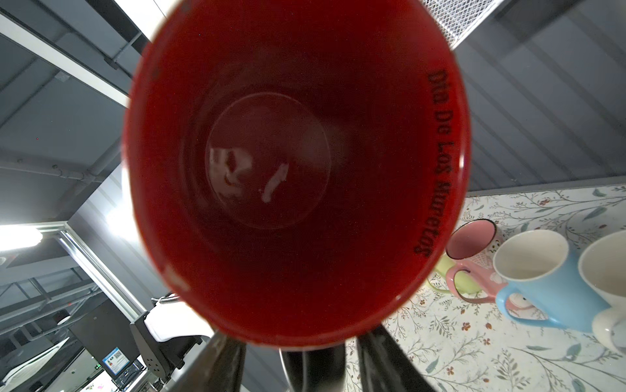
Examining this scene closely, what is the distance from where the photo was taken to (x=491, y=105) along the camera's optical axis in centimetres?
47.6

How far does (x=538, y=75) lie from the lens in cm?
37.8

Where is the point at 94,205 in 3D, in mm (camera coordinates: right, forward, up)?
(-727, 771, -50)

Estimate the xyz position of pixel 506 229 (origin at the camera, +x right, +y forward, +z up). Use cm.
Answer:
(45.2, 48.2, -7.9)

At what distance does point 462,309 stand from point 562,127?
1.218ft

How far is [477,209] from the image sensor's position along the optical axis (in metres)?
0.607

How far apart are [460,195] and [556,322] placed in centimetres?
39.4

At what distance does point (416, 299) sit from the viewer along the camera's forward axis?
552 millimetres

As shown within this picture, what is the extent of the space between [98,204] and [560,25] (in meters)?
1.208

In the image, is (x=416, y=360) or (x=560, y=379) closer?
(x=560, y=379)

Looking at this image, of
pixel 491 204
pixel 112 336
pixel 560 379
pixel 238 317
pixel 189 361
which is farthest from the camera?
pixel 112 336

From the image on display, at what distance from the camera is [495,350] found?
34.2 centimetres

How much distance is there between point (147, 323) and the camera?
0.402 meters

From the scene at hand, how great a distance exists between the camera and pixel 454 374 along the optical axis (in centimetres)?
36.4

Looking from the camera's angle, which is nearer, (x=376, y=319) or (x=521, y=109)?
(x=376, y=319)

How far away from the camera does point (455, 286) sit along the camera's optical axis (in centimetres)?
36.6

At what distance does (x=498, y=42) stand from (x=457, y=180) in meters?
0.496

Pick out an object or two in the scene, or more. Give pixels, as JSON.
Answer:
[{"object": "black handle", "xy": [312, 366]}]
